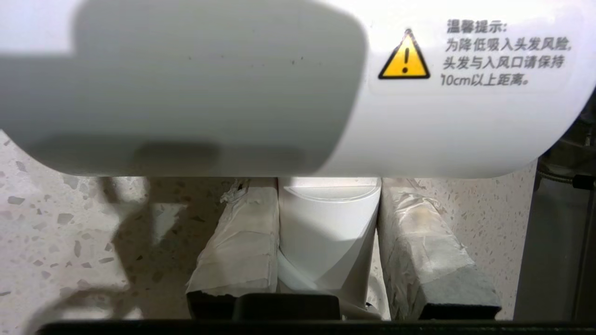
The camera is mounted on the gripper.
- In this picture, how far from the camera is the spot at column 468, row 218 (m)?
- About 0.214 m.
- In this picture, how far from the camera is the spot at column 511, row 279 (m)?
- About 0.243 m.
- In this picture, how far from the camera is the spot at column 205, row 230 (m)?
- About 0.138 m.
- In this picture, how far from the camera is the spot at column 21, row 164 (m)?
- About 0.107 m.
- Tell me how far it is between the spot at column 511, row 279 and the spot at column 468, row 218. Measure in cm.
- About 8.1 cm.
